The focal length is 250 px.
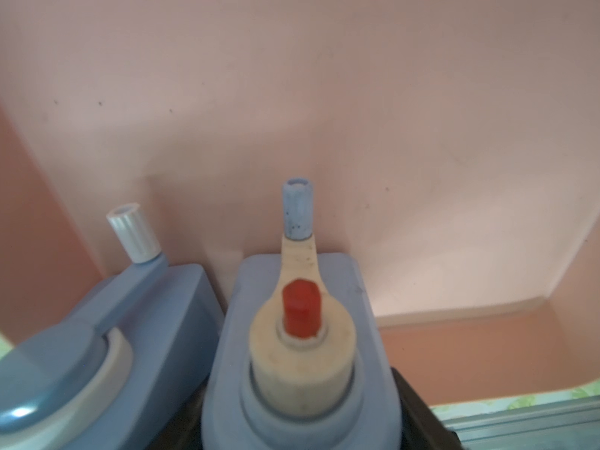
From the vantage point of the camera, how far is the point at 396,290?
140mm

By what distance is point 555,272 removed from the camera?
0.458 ft

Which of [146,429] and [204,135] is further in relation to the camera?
[204,135]

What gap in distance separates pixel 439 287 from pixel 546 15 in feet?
0.370

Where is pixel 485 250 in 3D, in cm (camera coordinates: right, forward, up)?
(9.6, 12.9, -1.2)

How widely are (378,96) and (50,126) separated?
11.8 centimetres

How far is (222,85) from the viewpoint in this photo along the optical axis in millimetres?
88

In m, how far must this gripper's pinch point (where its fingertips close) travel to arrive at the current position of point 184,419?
0.042

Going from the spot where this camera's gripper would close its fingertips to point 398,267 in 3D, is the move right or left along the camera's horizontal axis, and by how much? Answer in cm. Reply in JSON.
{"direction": "right", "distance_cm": 5.0}

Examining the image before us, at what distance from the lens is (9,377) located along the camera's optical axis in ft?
0.223

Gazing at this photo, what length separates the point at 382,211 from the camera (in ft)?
0.378

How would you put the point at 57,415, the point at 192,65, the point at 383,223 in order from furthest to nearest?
1. the point at 383,223
2. the point at 192,65
3. the point at 57,415

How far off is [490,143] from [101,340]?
155mm

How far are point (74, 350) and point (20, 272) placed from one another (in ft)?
0.146

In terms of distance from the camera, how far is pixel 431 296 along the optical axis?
0.144m

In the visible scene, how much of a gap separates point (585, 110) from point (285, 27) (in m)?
0.118

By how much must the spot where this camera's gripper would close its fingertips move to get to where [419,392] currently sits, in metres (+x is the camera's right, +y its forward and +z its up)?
(0.066, 0.045, -0.034)

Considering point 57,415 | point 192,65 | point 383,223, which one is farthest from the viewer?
point 383,223

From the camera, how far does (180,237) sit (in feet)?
0.381

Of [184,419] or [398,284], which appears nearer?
[184,419]

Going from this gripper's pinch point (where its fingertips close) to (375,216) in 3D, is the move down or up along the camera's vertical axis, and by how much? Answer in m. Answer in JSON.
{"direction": "up", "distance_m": 0.057}

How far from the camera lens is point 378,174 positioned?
10.6 centimetres

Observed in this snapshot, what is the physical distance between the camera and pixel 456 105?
95 mm

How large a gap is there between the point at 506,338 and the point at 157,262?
0.648 feet

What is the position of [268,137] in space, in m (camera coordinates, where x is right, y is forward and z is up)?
(-0.012, 0.097, 0.031)

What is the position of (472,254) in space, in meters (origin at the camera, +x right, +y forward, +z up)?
(0.090, 0.130, -0.015)

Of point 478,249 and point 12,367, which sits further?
point 478,249
